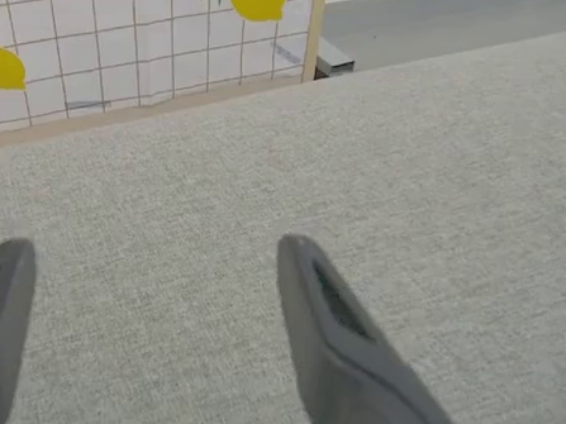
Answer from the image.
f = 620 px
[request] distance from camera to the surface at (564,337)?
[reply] about 194 mm
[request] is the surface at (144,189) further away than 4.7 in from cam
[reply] yes
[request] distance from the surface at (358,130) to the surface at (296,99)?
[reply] about 38 mm
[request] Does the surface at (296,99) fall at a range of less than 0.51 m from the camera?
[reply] yes
